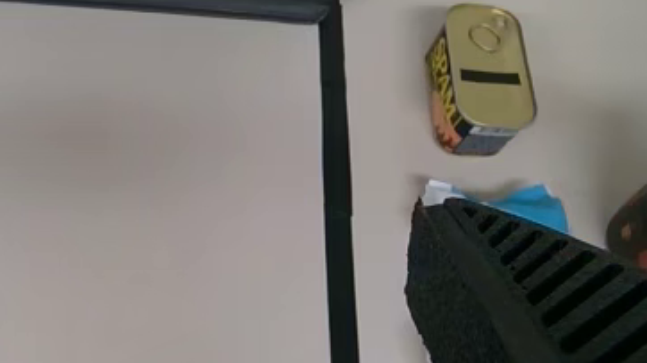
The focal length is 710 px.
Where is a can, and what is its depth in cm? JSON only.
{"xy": [478, 59], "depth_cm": 48.2}
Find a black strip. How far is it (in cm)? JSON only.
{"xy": [335, 113], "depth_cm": 50.6}
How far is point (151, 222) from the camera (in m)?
0.462
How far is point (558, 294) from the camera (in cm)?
8.5
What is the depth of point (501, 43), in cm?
49.1
